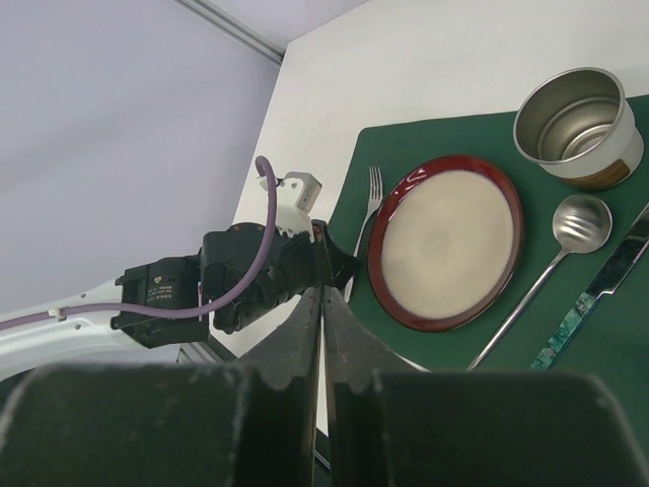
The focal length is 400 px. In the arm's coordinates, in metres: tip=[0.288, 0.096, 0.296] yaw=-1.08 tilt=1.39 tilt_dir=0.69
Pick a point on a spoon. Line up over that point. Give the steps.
Spoon: at (582, 220)
Where the gripper would land: (586, 362)
Gap right in the image ≈ 0.031 m
Gap up in the image ≈ 0.111 m
Image right, in the arm's axes = (cos(yaw), sin(yaw)) = (cos(-1.08), sin(-1.08)) = (0.471, -0.882)
Image up, in the arm's axes = (-sin(yaw), cos(yaw)) = (0.882, 0.471)
Move = gap right * image right + gap up * image up = 0.031 * (0.471, -0.882) + 0.111 * (0.882, 0.471) = (0.113, 0.025) m
Goal = tip + move = (0.288, 0.096) + (0.113, 0.025) = (0.401, 0.121) m
Distance to move = sqrt(0.113^2 + 0.025^2) = 0.116 m
Lined up already (within 0.02 m)? 0.116 >= 0.02, so no
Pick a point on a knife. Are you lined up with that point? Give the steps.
Knife: at (632, 248)
Where the gripper would land: (586, 362)
Gap right in the image ≈ 0.053 m
Gap up in the image ≈ 0.083 m
Image right, in the arm's axes = (cos(yaw), sin(yaw)) = (cos(-1.08), sin(-1.08)) = (0.471, -0.882)
Image up, in the arm's axes = (-sin(yaw), cos(yaw)) = (0.882, 0.471)
Move = gap right * image right + gap up * image up = 0.053 * (0.471, -0.882) + 0.083 * (0.882, 0.471) = (0.098, -0.008) m
Goal = tip + move = (0.288, 0.096) + (0.098, -0.008) = (0.386, 0.088) m
Distance to move = sqrt(0.098^2 + (-0.008)^2) = 0.098 m
Lined up (within 0.02 m)? 0.098 >= 0.02, so no
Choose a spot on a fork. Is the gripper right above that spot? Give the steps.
Fork: at (375, 198)
Where the gripper would land: (586, 362)
Gap right in the image ≈ -0.208 m
Gap up in the image ≈ 0.248 m
Image right, in the arm's axes = (cos(yaw), sin(yaw)) = (cos(-1.08), sin(-1.08)) = (0.471, -0.882)
Image up, in the arm's axes = (-sin(yaw), cos(yaw)) = (0.882, 0.471)
Move = gap right * image right + gap up * image up = -0.208 * (0.471, -0.882) + 0.248 * (0.882, 0.471) = (0.121, 0.300) m
Goal = tip + move = (0.288, 0.096) + (0.121, 0.300) = (0.409, 0.396) m
Distance to move = sqrt(0.121^2 + 0.300^2) = 0.323 m
Lined up (within 0.02 m)? 0.323 >= 0.02, so no
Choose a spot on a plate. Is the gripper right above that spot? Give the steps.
Plate: at (481, 276)
Where the gripper would land: (586, 362)
Gap right in the image ≈ -0.072 m
Gap up in the image ≈ 0.093 m
Image right, in the arm's axes = (cos(yaw), sin(yaw)) = (cos(-1.08), sin(-1.08)) = (0.471, -0.882)
Image up, in the arm's axes = (-sin(yaw), cos(yaw)) = (0.882, 0.471)
Move = gap right * image right + gap up * image up = -0.072 * (0.471, -0.882) + 0.093 * (0.882, 0.471) = (0.048, 0.107) m
Goal = tip + move = (0.288, 0.096) + (0.048, 0.107) = (0.336, 0.203) m
Distance to move = sqrt(0.048^2 + 0.107^2) = 0.117 m
Lined up (within 0.02 m)? 0.117 >= 0.02, so no
